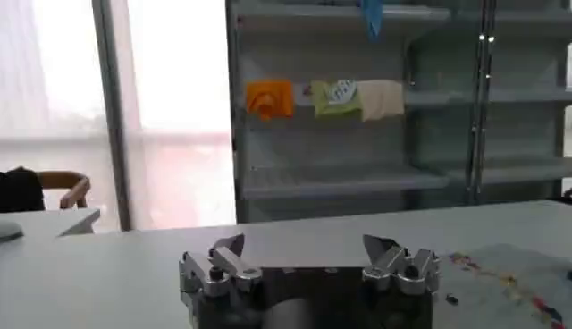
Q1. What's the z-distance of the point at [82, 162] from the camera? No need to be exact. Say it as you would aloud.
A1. six feet

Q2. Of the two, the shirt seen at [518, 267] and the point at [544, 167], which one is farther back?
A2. the point at [544, 167]

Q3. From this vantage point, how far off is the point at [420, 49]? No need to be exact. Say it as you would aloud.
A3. five feet

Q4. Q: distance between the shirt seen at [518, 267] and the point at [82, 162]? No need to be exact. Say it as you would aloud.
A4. seven feet

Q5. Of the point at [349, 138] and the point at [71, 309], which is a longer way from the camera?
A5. the point at [349, 138]

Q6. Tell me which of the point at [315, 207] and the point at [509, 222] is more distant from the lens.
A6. the point at [315, 207]

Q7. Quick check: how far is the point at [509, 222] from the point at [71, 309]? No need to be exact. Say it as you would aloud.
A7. three feet

